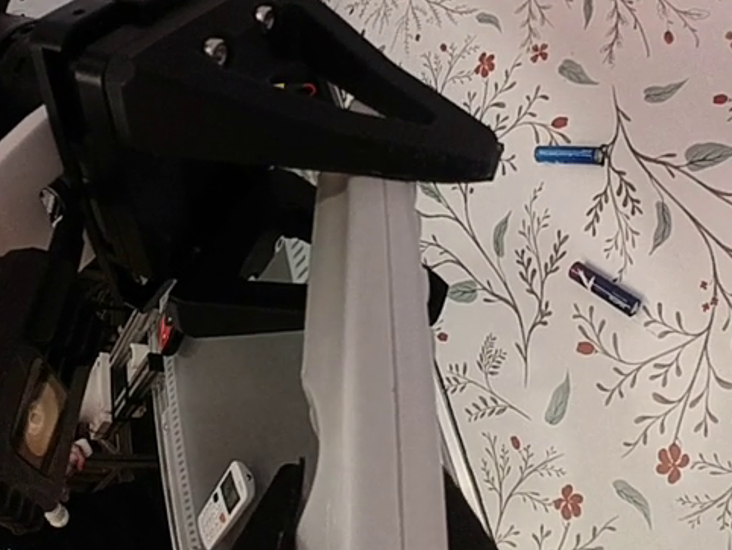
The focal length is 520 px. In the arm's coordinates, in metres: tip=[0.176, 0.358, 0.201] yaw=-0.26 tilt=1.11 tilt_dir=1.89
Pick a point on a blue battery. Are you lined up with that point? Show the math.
Blue battery: at (580, 272)
Spot straight below the gripper: (655, 426)
Offset right in the image ≈ -0.028 m
Offset up in the image ≈ 0.087 m
Image right, in the arm's axes = (cos(yaw), sin(yaw)) = (cos(-0.26), sin(-0.26)) = (0.966, -0.257)
Image up, in the arm's axes = (-sin(yaw), cos(yaw)) = (0.257, 0.966)
Move = offset right · image right + offset up · image up = -0.028 · (0.966, -0.257) + 0.087 · (0.257, 0.966) = (-0.005, 0.091) m
New position = tip + move = (0.176, 0.358) + (-0.005, 0.091) = (0.171, 0.449) m
Distance to move = √((-0.005)² + 0.091²) = 0.091 m
Lined up (within 0.02 m)? 0.091 ≥ 0.02, so no
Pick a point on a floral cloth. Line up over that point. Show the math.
Floral cloth: at (637, 6)
Spot straight below the gripper: (655, 426)
Offset right in the image ≈ 0.052 m (as if seen from straight overhead; perspective puts the point's pixel left of the landing spot)
Offset up in the image ≈ 0.226 m
Image right, in the arm's axes = (cos(yaw), sin(yaw)) = (cos(-0.26), sin(-0.26)) = (0.966, -0.257)
Image up, in the arm's axes = (-sin(yaw), cos(yaw)) = (0.257, 0.966)
Move = offset right · image right + offset up · image up = 0.052 · (0.966, -0.257) + 0.226 · (0.257, 0.966) = (0.108, 0.205) m
New position = tip + move = (0.176, 0.358) + (0.108, 0.205) = (0.284, 0.563) m
Distance to move = √(0.108² + 0.205²) = 0.232 m
Lined up before moving (within 0.02 m)? 0.232 ≥ 0.02, so no
